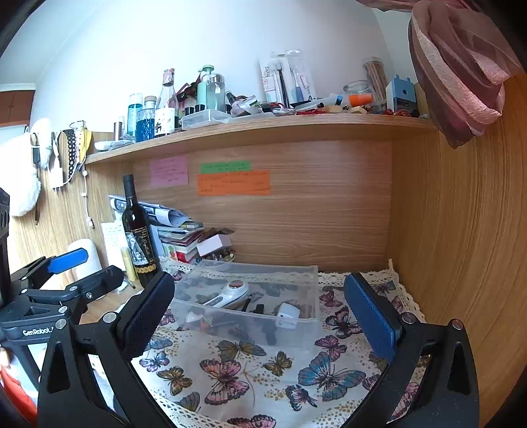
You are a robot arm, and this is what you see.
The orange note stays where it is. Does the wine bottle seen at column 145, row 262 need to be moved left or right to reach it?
Right

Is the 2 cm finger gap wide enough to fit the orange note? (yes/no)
No

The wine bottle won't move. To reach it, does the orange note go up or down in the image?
Down

